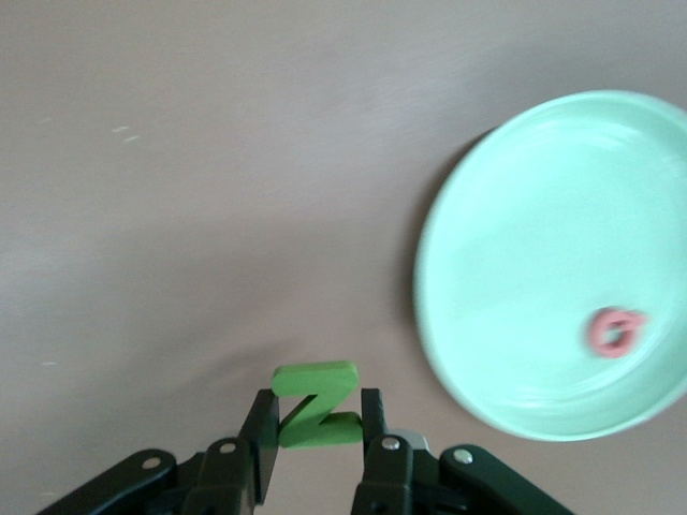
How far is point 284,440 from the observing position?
15.2 cm

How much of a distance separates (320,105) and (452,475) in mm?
186

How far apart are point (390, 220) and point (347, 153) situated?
44 mm

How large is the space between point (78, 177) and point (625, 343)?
13.03 inches

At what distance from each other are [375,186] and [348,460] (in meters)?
0.168

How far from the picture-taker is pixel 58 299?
0.719 ft

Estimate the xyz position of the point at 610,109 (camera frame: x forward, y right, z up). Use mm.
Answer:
(223, 144, 81)

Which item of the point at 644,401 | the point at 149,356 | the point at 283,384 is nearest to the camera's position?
the point at 283,384

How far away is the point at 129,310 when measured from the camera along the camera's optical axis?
22.5 centimetres

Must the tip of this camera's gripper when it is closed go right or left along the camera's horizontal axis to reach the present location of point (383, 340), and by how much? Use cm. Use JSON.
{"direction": "right", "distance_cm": 3.3}

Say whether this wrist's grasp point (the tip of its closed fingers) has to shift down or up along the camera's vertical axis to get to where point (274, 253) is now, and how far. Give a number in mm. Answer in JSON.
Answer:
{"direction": "up", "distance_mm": 63}

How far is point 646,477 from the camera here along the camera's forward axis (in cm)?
28.8

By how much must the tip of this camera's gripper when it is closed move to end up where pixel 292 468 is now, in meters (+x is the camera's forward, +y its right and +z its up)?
(0.088, -0.022, -0.068)

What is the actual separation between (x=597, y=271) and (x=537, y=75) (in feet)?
0.408

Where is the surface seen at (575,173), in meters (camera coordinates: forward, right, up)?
(0.244, 0.136, 0.051)

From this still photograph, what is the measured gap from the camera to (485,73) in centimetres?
23.2

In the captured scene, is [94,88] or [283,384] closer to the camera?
[283,384]

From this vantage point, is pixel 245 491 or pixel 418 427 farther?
pixel 418 427

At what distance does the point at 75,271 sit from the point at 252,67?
0.469ft

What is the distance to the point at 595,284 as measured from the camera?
0.258 m

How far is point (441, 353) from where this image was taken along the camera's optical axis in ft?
0.755

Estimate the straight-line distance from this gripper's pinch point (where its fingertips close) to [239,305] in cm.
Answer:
9.1

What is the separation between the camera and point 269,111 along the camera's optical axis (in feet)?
0.720

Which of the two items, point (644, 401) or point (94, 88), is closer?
point (94, 88)

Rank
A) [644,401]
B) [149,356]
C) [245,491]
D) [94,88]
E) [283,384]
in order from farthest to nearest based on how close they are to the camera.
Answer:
[644,401] > [149,356] > [94,88] > [283,384] > [245,491]

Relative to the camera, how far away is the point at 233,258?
22.8 centimetres

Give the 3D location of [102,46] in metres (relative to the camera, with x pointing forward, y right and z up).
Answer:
(0.205, -0.121, 0.106)
